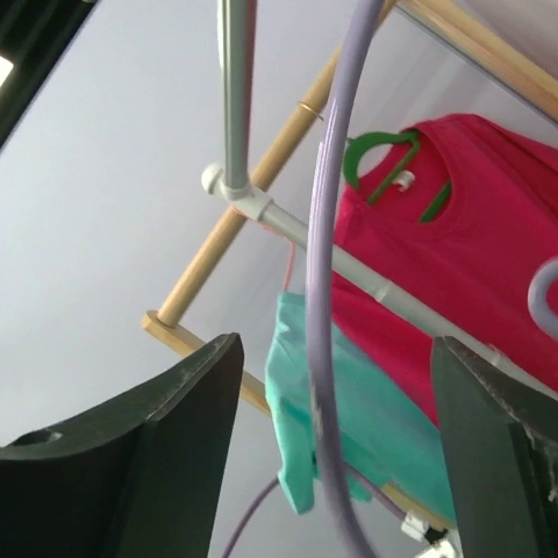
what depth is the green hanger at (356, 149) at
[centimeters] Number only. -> 60.9
